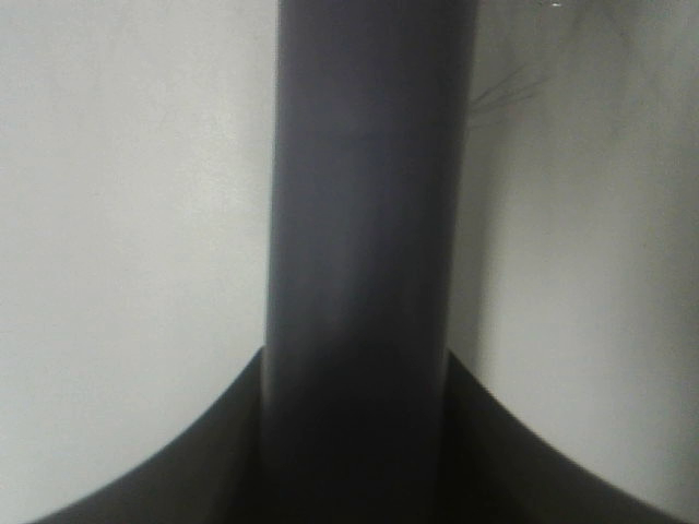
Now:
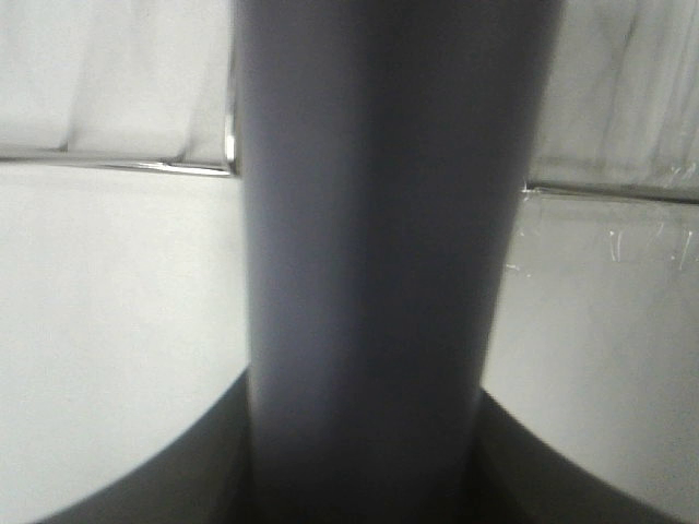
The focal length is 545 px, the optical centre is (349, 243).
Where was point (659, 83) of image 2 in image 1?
out of view
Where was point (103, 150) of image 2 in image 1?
out of view
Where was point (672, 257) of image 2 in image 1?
out of view
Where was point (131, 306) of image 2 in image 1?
[130, 86]
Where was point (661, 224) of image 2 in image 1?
out of view
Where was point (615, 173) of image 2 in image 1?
out of view
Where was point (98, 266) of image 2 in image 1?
[90, 45]
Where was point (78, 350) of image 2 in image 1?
[85, 141]
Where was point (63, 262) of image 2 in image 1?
[55, 44]
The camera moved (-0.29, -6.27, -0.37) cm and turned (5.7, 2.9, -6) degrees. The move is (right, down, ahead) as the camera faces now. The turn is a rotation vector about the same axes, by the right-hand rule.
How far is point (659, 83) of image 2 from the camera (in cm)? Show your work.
Match in image 1: out of view, so can't triangulate
Depth ~ 17.2 cm
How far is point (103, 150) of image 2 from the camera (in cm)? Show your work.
Match in image 1: out of view, so can't triangulate
Depth ~ 17.5 cm
